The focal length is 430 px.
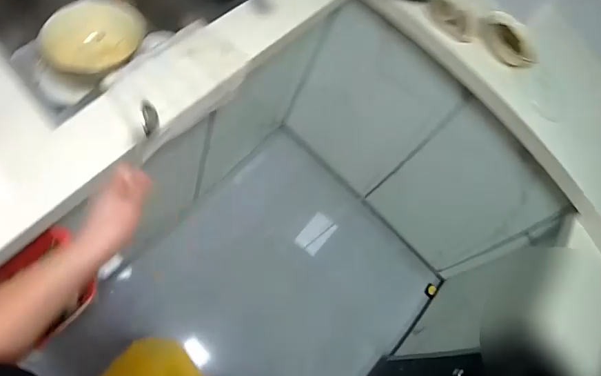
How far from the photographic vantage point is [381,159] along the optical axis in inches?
56.79

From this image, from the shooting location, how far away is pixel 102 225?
0.42 meters

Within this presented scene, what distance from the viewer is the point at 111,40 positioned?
30.28 inches

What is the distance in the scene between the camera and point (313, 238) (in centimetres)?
159.9

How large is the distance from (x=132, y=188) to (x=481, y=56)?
0.89 m

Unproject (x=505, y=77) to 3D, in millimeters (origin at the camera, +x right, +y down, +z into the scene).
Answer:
(538, -256, 970)

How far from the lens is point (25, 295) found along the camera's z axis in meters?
0.34

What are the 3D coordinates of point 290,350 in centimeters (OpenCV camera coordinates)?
(-1.2, 63.4, 158.7)

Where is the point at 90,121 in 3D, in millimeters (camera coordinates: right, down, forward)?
(-335, -105, 617)

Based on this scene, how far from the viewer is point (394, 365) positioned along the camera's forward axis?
131.6cm

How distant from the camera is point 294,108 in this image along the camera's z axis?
152.6cm

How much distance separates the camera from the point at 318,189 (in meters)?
1.61

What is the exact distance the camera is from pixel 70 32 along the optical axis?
700mm

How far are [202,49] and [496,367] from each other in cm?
97.7

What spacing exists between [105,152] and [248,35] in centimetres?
35.2
